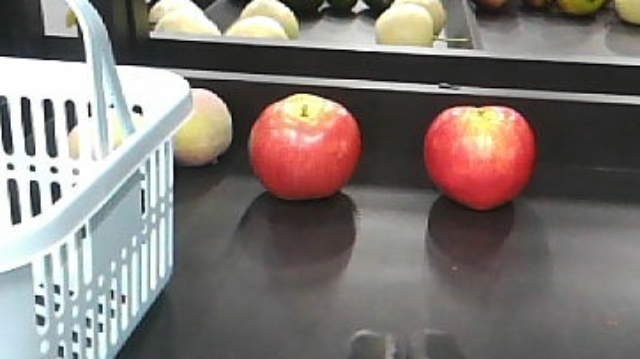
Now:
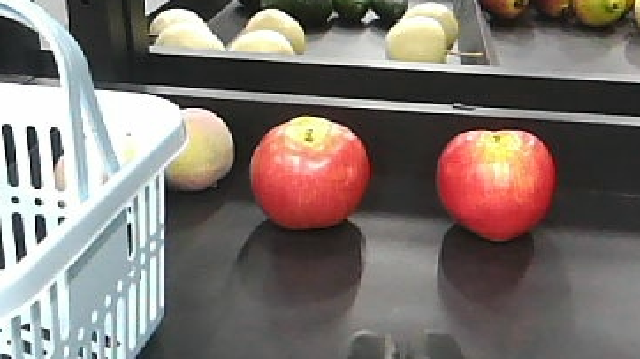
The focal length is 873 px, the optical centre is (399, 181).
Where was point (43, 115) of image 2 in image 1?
[59, 88]
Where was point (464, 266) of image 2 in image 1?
[450, 231]
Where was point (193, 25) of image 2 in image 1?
[191, 12]
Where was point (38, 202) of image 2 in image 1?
[53, 170]
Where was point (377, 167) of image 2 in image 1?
[368, 142]
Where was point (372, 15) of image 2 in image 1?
[362, 4]
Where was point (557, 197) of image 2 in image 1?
[537, 169]
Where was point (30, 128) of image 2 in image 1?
[47, 100]
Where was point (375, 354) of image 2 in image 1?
on the gripper
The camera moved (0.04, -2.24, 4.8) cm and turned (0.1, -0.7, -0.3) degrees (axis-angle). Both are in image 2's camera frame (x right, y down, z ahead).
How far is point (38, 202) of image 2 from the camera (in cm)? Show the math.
Same point in image 1: (53, 170)
Lens distortion: small
Corrected for the turn = (53, 170) rotated by (-0.1, 0.7, 0.3) degrees = (65, 170)
Shift in y = 170 - 202 = -32 px
Pixels from centre = 170 - 181 = -11 px
Depth = (focal length * move down - pixels from centre * move ahead) / shift = (873 * (-2.24) - (-11) * 4.8) / (-32) = (-1955.52 - (-52.8)) / (-32) = -1902.72 / (-32) = 59.5 cm
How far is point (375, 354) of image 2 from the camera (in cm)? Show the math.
Same point in image 1: it moves with the camera, so can't triangulate
Depth ~ 10.8 cm
